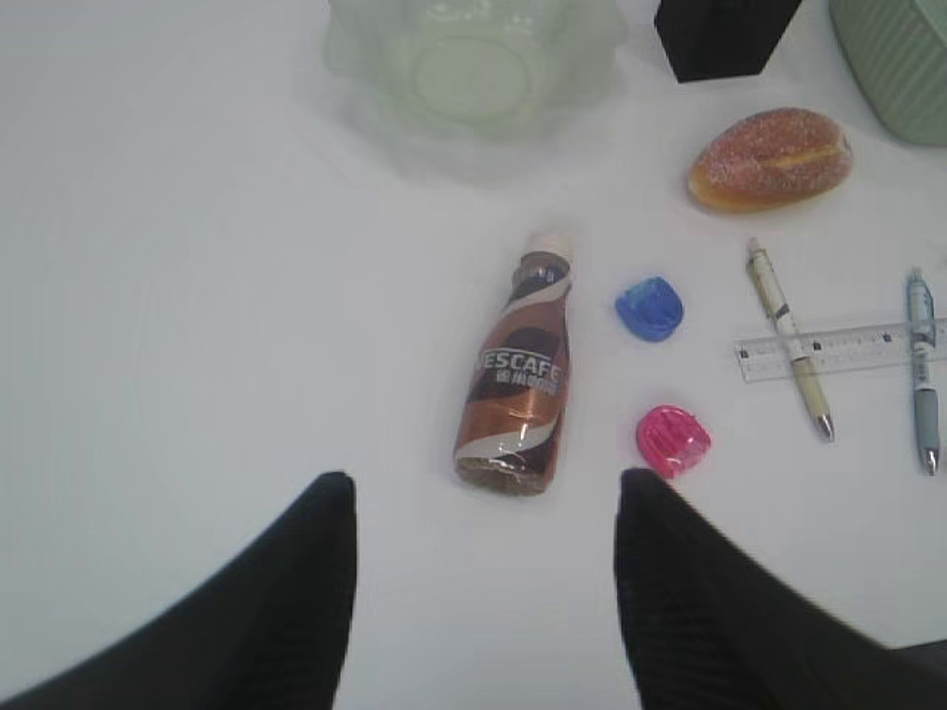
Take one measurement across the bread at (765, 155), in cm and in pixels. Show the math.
Physical size ≈ 6.3 cm
Edges: (754, 116), (781, 205)
Apparent size = √((781 − 754)² + (205 − 116)²) = 93 px
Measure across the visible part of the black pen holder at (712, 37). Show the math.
Physical size ≈ 8.7 cm
Edges: (662, 41), (777, 41)
Apparent size = 777 − 662 = 115 px
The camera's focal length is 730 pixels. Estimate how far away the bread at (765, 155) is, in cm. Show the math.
Distance = focal length × physical size ÷ apparent size = 730 × 6.3 ÷ 93 = 49.5 cm
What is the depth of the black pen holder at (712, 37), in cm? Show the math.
Distance = focal length × physical size ÷ apparent size = 730 × 8.7 ÷ 115 = 55.2 cm
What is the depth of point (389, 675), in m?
0.386
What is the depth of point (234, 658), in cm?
6.9
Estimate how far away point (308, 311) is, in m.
0.474
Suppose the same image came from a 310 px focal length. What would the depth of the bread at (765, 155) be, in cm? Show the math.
Distance = focal length × physical size ÷ apparent size = 310 × 6.3 ÷ 93 = 21.0 cm
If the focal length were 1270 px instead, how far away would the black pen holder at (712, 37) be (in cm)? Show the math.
Distance = focal length × physical size ÷ apparent size = 1270 × 8.7 ÷ 115 = 96.1 cm
